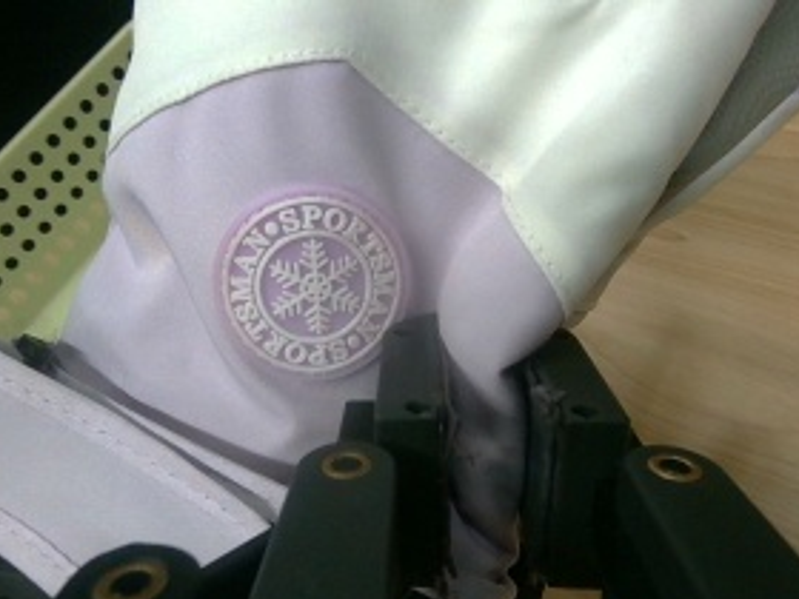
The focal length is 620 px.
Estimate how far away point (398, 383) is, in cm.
8.3
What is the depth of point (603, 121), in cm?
7.8
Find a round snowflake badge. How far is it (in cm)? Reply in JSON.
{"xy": [312, 283], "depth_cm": 9.2}
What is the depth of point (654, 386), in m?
0.240
